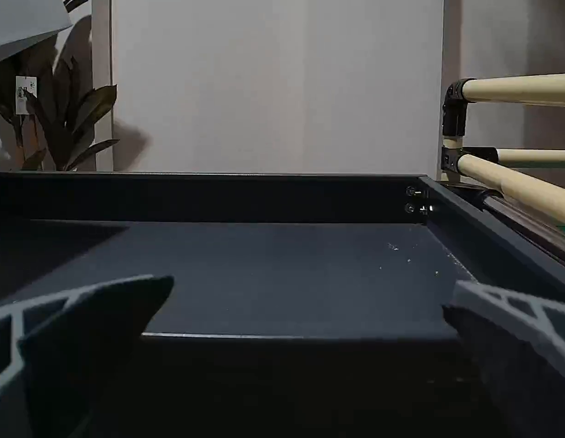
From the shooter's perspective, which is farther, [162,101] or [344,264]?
[162,101]

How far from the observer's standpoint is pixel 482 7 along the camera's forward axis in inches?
70.12

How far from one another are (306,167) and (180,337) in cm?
156.4

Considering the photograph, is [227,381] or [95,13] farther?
[95,13]

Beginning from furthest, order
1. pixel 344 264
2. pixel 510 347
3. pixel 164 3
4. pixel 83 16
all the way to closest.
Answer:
pixel 164 3
pixel 83 16
pixel 344 264
pixel 510 347

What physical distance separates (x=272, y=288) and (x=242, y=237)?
13.1 centimetres

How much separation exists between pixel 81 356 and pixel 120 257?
355 mm

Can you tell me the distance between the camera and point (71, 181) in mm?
522

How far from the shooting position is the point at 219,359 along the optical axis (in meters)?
0.177

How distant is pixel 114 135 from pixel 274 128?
2.195ft

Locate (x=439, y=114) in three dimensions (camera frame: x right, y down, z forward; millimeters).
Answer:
(614, -398, 1680)

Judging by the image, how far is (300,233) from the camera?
493 millimetres

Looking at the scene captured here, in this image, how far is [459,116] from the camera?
2.016 ft

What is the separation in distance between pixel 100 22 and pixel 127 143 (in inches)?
19.62

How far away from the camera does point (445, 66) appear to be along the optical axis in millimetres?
1843

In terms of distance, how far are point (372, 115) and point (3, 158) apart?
1.449 meters

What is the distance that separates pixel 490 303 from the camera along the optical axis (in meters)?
0.088

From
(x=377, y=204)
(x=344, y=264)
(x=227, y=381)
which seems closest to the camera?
(x=227, y=381)

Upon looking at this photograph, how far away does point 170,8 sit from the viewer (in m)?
1.710

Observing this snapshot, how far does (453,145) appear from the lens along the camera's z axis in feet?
2.057

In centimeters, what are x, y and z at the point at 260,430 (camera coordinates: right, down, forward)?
(-0.9, 8.7, 18.7)

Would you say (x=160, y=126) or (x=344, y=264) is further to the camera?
(x=160, y=126)

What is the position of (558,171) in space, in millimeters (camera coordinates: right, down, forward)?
(1300, -199, 1974)
